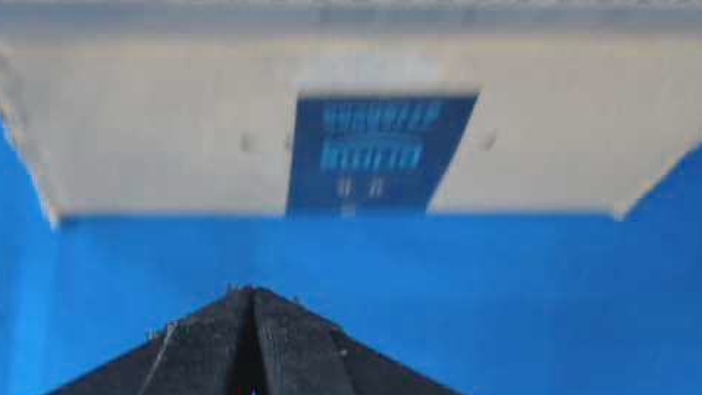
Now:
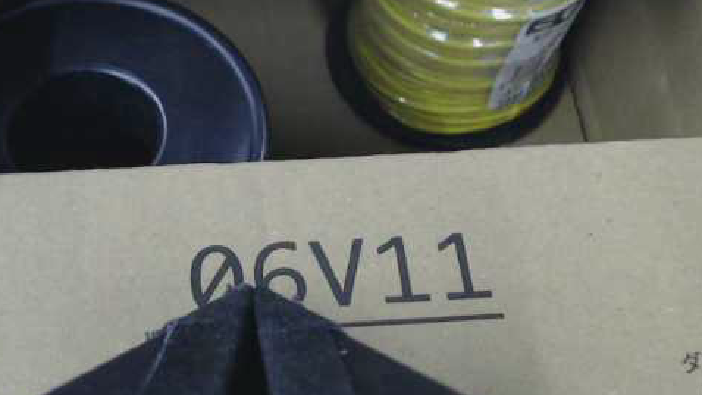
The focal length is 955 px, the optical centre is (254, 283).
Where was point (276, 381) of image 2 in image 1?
on the gripper
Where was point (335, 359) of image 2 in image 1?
on the gripper
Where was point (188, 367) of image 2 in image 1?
on the gripper
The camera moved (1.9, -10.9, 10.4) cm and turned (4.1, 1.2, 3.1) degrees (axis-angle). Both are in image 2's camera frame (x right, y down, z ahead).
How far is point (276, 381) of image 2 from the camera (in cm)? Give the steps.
Same point in image 1: it moves with the camera, so can't triangulate
Depth ~ 11.0 cm
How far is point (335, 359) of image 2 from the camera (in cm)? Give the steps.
Same point in image 1: it moves with the camera, so can't triangulate
Depth ~ 11.9 cm
